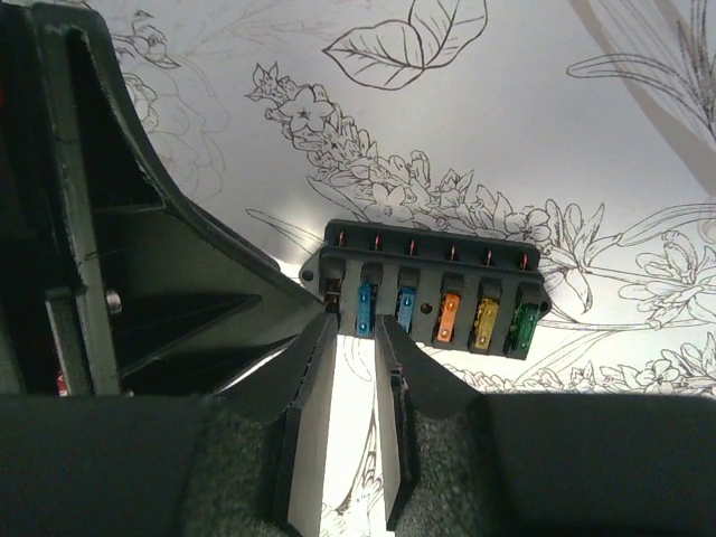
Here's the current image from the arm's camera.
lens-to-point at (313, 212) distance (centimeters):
20
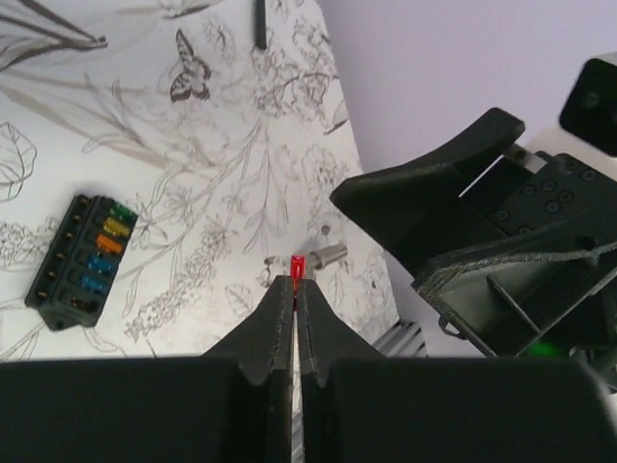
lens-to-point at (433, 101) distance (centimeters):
75
